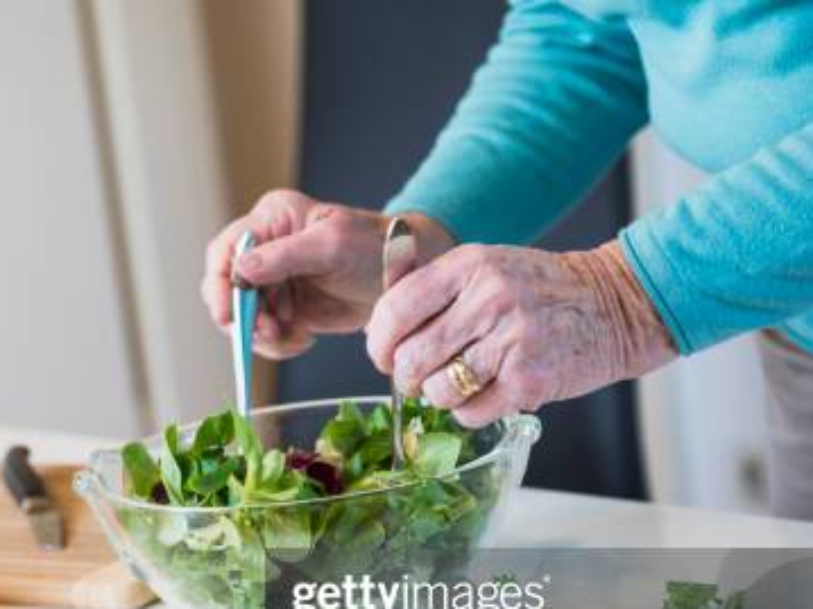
camera-to-metal salad server seen at (388,277) distance	1.4 m
the glass salad bowl distance from lens	1.4 m
depth to the surface at (368,580)	1.4 m
camera range to the surface at (279,499)	1.4 m
the surface at (569,354) z distance from camera	1.4 m
true distance the surface at (696,603) to the glass salad bowl seen at (302,517)	0.2 m
